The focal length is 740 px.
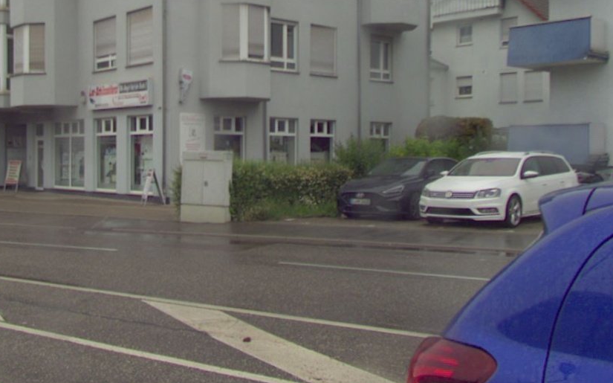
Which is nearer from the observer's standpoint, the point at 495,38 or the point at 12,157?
the point at 12,157

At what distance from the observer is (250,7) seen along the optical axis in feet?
73.0

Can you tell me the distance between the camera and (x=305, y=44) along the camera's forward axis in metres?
25.8

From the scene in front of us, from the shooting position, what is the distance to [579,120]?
21.8m

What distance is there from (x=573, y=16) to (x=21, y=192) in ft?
67.0

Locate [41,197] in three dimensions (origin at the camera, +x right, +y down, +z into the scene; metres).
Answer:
(-9.48, 0.26, 25.59)

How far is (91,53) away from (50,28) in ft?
5.44

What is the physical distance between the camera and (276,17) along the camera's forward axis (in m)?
24.8

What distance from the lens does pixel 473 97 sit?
137 feet

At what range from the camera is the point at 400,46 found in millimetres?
29998

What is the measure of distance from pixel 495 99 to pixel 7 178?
25.5m

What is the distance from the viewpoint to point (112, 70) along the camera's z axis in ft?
77.7

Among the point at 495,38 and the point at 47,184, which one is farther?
the point at 495,38

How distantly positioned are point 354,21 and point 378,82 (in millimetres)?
2589

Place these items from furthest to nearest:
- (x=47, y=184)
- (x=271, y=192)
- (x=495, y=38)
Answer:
(x=495, y=38), (x=47, y=184), (x=271, y=192)

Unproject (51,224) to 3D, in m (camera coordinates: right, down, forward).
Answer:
(-5.93, 0.79, 16.68)

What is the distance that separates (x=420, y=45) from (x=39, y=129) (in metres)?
15.6

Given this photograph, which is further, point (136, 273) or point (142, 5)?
point (142, 5)

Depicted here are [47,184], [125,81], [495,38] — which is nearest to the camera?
[125,81]

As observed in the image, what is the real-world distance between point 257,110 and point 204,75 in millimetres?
2696

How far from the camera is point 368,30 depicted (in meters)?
28.5

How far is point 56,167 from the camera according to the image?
1046 inches

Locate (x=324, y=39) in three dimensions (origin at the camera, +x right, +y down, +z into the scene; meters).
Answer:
(0.58, -5.26, 26.76)
